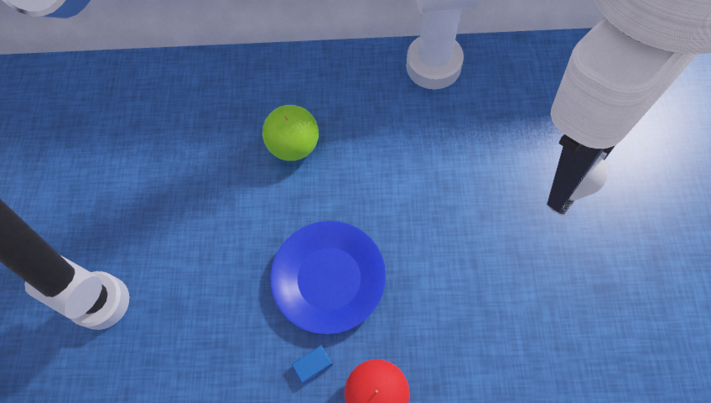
<question>Tell me how far into the scene the block at (x=312, y=364) sits, measured from the camera. Use millimetres.</question>
<answer>681</answer>
<question>What's the range from the camera to the plate at (x=328, y=277) (millimetres)?</question>
<answer>736</answer>
<question>How far into the scene is the spot at (x=183, y=376), counting from the camera (millimetres)?</question>
<answer>697</answer>
<question>If I drew a straight line from the plate at (x=328, y=277) to the block at (x=312, y=364), how long would it be (millimetres)?</question>
<answer>118</answer>
<question>From this vantage point, how far off is the spot at (x=590, y=100) (millimetres)?</question>
<answer>230</answer>
<question>The spot at (x=441, y=35) closer than 400mm to the lens? Answer yes or no.</question>
<answer>No.</answer>
<question>Which has the larger distance to the camera, the spot at (x=300, y=301) or the spot at (x=660, y=67)?</question>
<answer>spot at (x=300, y=301)</answer>
